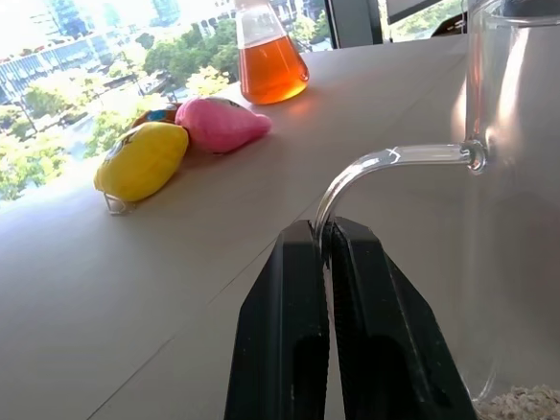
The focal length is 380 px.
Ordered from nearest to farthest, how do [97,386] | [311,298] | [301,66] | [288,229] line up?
[311,298] < [288,229] < [97,386] < [301,66]

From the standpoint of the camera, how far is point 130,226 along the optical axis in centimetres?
35.0

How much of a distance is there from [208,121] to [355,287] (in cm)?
35.7

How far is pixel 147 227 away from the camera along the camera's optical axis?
0.34 meters

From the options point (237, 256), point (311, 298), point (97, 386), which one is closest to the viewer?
point (311, 298)

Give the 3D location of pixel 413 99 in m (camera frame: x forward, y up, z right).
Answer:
(0.404, 0.119, 0.144)

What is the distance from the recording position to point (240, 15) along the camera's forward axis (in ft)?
1.55

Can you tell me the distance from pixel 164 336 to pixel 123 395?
3.6 cm

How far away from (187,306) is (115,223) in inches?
6.85

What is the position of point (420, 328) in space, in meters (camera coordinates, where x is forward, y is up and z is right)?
(0.064, -0.020, 0.024)

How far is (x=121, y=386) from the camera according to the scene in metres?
0.19

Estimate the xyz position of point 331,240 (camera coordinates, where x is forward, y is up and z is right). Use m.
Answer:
(0.091, -0.007, 0.012)

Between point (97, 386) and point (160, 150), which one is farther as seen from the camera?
point (160, 150)

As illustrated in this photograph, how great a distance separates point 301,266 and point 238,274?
0.17m

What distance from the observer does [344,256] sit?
0.252 feet

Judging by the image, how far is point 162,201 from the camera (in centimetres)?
37.3

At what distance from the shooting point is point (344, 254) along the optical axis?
0.08 meters

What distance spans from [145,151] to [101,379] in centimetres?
22.6

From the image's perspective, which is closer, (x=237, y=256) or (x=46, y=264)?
(x=237, y=256)

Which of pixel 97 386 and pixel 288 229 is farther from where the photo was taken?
pixel 97 386

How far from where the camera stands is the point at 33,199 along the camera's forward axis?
50.3 centimetres

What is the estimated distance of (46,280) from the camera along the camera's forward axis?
0.31 meters

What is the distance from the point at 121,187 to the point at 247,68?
247mm
